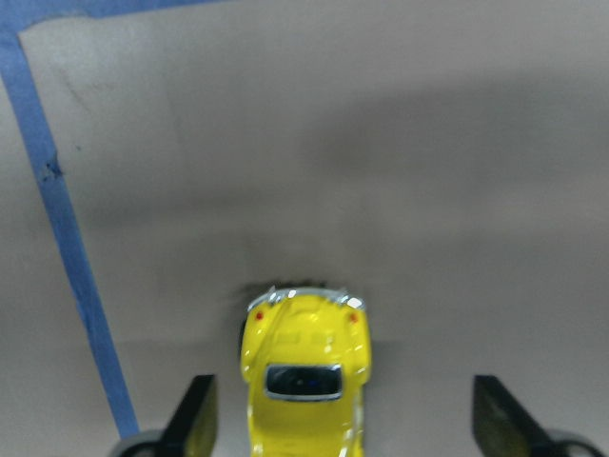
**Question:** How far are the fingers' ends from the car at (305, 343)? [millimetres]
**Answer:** 29 millimetres

